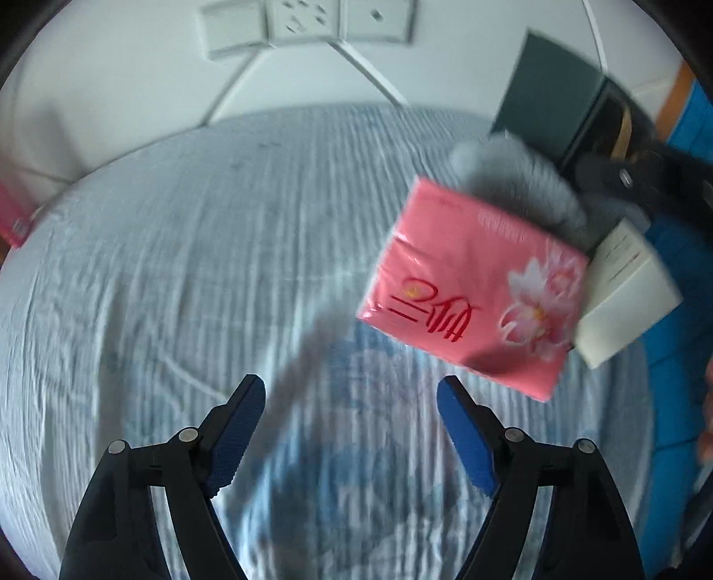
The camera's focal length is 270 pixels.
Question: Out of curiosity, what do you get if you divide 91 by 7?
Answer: 13

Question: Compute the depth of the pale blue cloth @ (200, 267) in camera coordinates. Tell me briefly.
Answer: Looking through the camera, the pale blue cloth @ (200, 267) is about 17.8 cm away.

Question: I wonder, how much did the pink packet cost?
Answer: I can't tell its price from the photo.

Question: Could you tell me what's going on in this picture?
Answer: A gripper with two dark jaws and blue pads reaches over a pale blue-grey cloth, where a pink packet with a flower design lies beside a fuzzy grey thing and some boxes.

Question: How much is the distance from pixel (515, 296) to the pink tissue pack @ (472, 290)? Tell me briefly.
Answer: The Euclidean distance from pixel (515, 296) to the pink tissue pack @ (472, 290) measures 2.2 cm.

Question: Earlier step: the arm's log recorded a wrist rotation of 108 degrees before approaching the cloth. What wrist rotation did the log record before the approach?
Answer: 108 degrees

